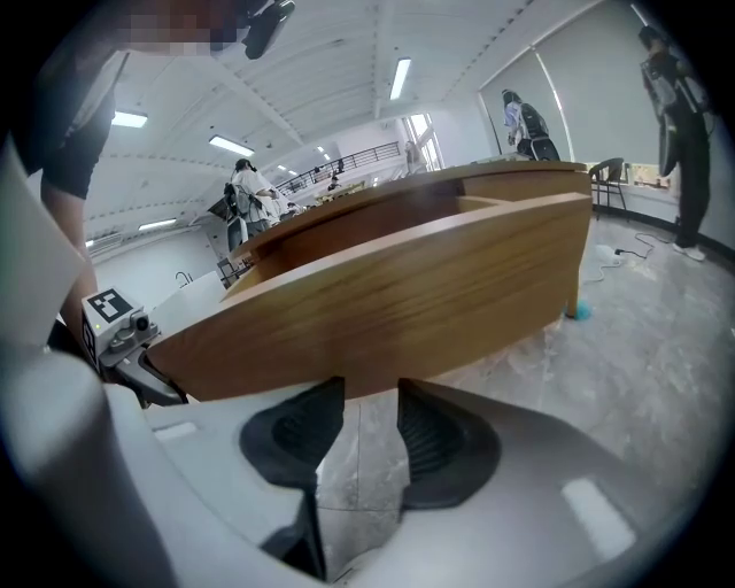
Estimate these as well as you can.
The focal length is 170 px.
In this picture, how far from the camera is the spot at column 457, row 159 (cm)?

Roughly 374.9 cm from the viewpoint.

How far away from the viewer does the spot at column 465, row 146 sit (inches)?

Estimated at 126.1 in.

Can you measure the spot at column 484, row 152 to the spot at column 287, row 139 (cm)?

443.1 cm or so.

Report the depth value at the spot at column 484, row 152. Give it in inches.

The spot at column 484, row 152 sits about 109.3 in away.

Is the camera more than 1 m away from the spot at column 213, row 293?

Yes

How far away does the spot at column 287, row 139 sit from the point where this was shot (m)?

Roughly 3.006 m from the viewpoint.

